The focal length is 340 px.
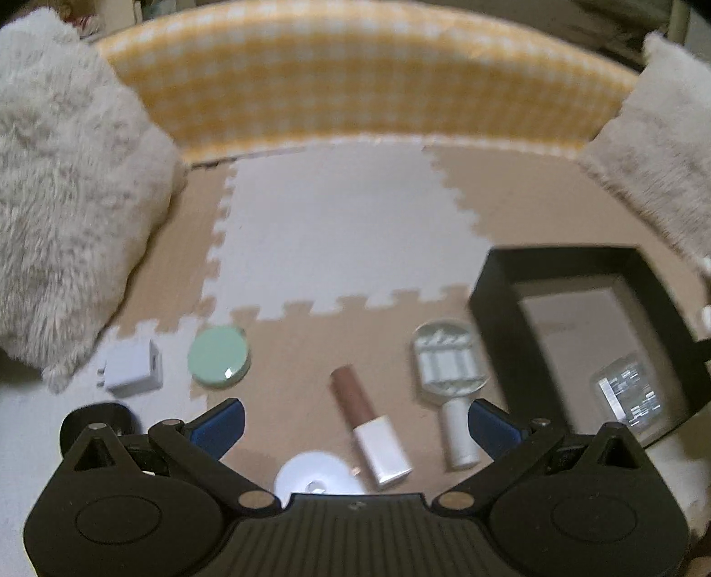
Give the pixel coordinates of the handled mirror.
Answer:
(450, 366)

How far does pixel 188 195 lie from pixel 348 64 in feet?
0.891

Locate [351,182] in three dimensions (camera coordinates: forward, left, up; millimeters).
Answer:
(416, 5, 135)

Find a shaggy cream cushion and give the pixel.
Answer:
(62,205)

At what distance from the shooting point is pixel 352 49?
0.346 m

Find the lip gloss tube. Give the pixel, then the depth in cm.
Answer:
[369, 429], 19.0 cm

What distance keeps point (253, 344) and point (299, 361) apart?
42 mm

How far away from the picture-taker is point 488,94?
1.372 ft

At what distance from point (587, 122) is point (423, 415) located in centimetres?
59.5

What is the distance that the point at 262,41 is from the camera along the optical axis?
1.045ft

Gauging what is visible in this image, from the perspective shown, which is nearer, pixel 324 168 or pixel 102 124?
pixel 102 124

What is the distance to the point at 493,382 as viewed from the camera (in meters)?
0.243

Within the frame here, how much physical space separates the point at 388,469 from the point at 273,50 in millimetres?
448

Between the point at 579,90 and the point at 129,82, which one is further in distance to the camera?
the point at 579,90

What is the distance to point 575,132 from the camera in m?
0.480

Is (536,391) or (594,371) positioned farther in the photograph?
(594,371)

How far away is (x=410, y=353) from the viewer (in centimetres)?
26.1

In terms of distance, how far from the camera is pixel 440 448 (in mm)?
211

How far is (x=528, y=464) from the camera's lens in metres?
0.066

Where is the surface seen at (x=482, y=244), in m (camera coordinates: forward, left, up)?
(0.348, -0.137, 0.050)
